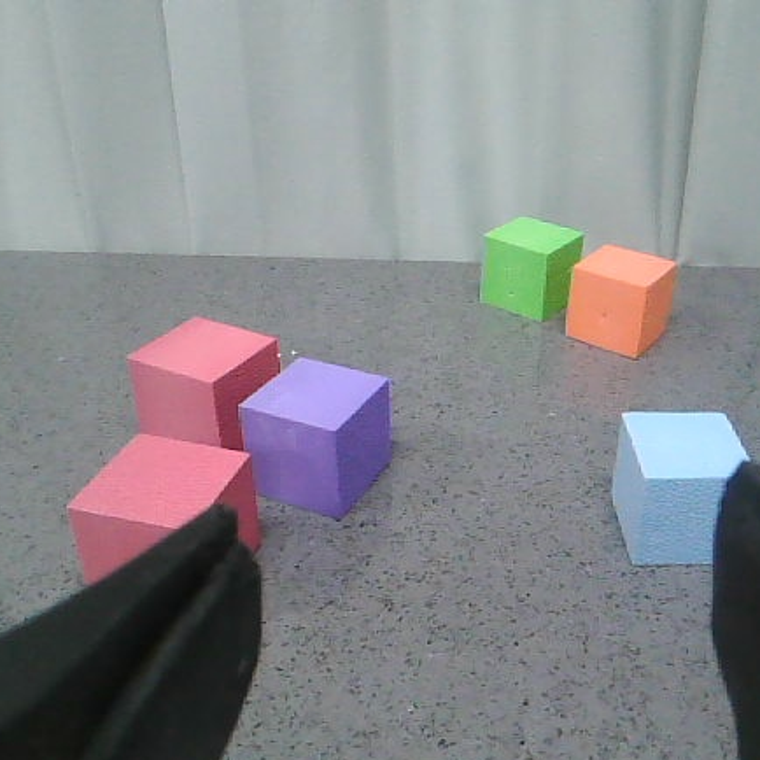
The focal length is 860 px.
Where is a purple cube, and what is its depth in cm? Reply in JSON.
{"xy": [316, 424], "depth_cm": 45.2}
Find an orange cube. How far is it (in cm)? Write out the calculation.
Location: (622, 289)
Edges: (607, 349), (631, 251)
Apparent size = √((631 - 607)² + (349 - 251)²) = 101 px
Real size ≈ 7.9 cm
Distance = focal length · real size / apparent size = 860 · 7.9 / 101 = 67.3 cm
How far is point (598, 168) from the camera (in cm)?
76.2
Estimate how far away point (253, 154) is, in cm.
74.2
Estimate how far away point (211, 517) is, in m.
0.100
